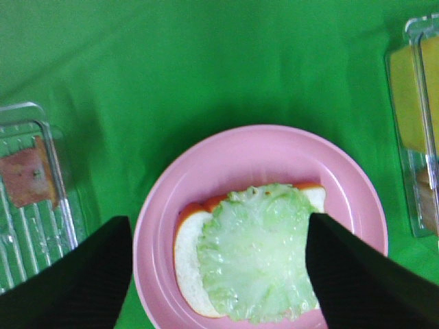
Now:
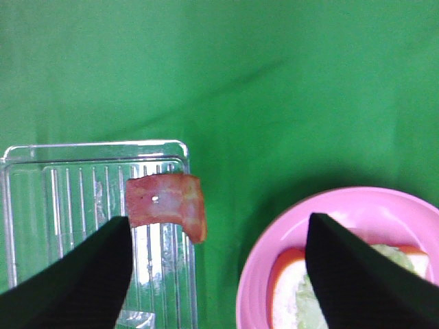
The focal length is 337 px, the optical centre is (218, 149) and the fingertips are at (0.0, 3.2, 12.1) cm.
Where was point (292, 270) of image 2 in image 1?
[190, 224]
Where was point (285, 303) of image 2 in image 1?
[187, 259]
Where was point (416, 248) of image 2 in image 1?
[315, 182]
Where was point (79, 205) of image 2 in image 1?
out of view
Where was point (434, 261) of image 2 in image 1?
[331, 194]
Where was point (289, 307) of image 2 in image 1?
[192, 262]
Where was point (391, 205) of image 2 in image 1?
[284, 140]
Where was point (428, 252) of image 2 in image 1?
[325, 186]
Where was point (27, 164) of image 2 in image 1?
out of view
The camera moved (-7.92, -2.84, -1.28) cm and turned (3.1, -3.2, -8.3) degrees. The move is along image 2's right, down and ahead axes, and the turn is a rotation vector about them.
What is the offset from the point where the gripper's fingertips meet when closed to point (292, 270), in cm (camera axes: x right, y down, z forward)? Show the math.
Match in image 1: (190, 224)
Lens distortion: small
With the camera's turn undone = (190, 224) rotated by (-3.1, 3.2, 8.3) degrees = (197, 239)
Disparity in x = 197 - 292 = -95 px
Pixels from centre = 197 - 218 = -21 px
Depth = (focal length * move right - pixels from centre * move ahead) / disparity = (337 * (-7.92) - (-21) * (-1.28)) / (-95) = (-2669.04 - 26.88) / (-95) = -2695.92 / (-95) = 28.4 cm
Right of the camera = (x - centre x) * depth / focal length = (292 - 218) * 28.4 / 337 = 6.2 cm
Down from the camera = (y - centre y) * depth / focal length = (270 - 149) * 28.4 / 337 = 10.2 cm
From the fingertips = (right, down, depth) - fingertips = (6.2, 10.2, 28.4) - (0.0, 3.2, 12.1) = (6.2, 7.0, 16.3) cm
Is that point where the fingertips would close? no
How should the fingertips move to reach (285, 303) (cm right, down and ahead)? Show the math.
Match in image 1: (187, 259)
Lens distortion: small
With the camera's turn undone = (187, 259) rotated by (-3.1, 3.2, 8.3) degrees = (188, 275)
Disparity in x = 188 - 285 = -97 px
Pixels from centre = 188 - 218 = -30 px
Depth = (focal length * move right - pixels from centre * move ahead) / disparity = (337 * (-7.92) - (-30) * (-1.28)) / (-97) = (-2669.04 - 38.4) / (-97) = -2707.44 / (-97) = 27.9 cm
Right of the camera: about 5.5 cm
Down from the camera: about 12.6 cm
From the fingertips = (right, down, depth) - fingertips = (5.5, 12.6, 27.9) - (0.0, 3.2, 12.1) = (5.5, 9.4, 15.8) cm
Is that point where the fingertips would close? no
